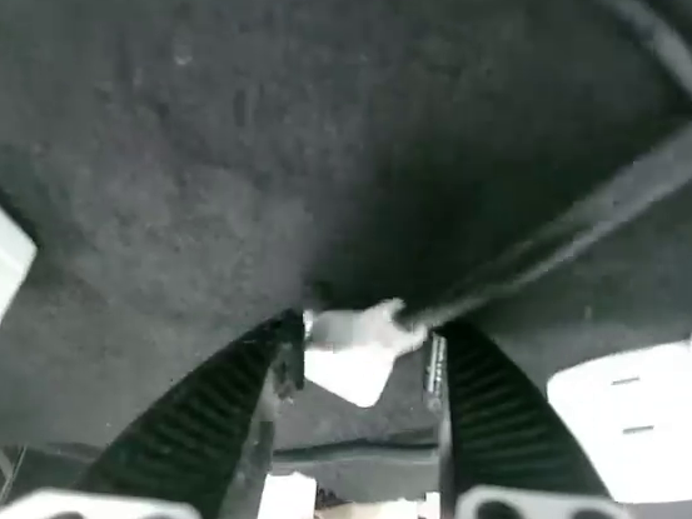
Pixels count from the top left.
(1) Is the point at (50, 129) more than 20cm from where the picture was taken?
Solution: No.
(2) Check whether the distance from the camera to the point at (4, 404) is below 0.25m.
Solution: Yes.
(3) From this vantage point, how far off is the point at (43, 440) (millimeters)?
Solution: 222
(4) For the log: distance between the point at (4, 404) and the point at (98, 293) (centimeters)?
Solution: 9.6
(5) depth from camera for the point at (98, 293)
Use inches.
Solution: 5.0
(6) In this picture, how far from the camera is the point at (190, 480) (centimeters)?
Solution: 8.5
